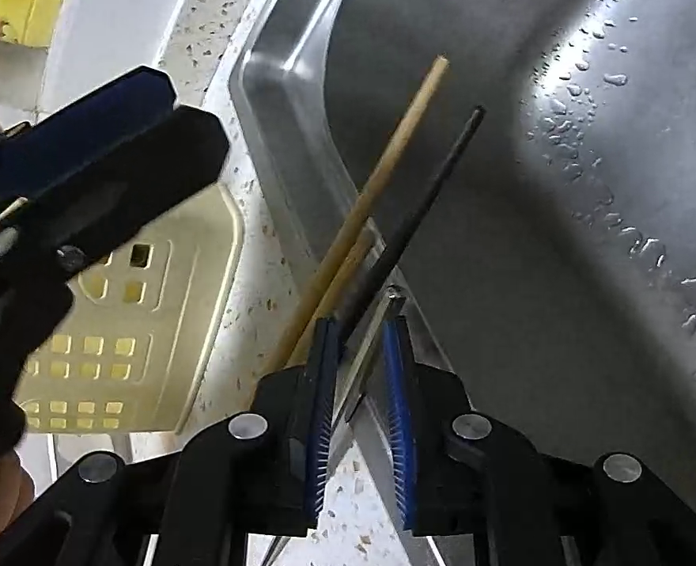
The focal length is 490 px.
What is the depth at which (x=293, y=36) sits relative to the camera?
0.253 meters

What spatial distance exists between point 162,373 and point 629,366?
278 millimetres

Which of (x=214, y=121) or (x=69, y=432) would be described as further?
(x=69, y=432)

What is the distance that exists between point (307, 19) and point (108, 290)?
0.612ft

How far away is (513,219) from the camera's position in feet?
0.918

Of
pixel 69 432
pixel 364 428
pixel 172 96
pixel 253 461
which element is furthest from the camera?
pixel 69 432

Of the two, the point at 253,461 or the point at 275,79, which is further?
the point at 275,79

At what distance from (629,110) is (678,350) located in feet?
0.516

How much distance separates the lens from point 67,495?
0.062 meters

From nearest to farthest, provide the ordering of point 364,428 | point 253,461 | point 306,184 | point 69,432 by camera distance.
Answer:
point 253,461, point 364,428, point 306,184, point 69,432

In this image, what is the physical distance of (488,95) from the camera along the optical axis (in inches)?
12.03

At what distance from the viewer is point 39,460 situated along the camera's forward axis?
1.894 feet

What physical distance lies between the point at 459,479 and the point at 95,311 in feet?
0.737

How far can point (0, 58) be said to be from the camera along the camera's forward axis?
315 millimetres

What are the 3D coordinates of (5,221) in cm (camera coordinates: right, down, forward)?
(-6.7, -1.0, 7.7)

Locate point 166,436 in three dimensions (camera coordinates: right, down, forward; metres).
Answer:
(-0.148, 0.130, 0.369)

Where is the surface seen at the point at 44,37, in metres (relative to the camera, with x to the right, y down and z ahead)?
(-0.244, -0.184, 0.293)

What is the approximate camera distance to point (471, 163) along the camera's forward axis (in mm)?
293

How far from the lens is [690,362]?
0.231 metres

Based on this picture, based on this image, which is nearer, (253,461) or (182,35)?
(253,461)

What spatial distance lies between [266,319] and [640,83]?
275 millimetres

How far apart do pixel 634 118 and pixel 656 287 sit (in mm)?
111

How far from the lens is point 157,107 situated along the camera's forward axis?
12.6 centimetres
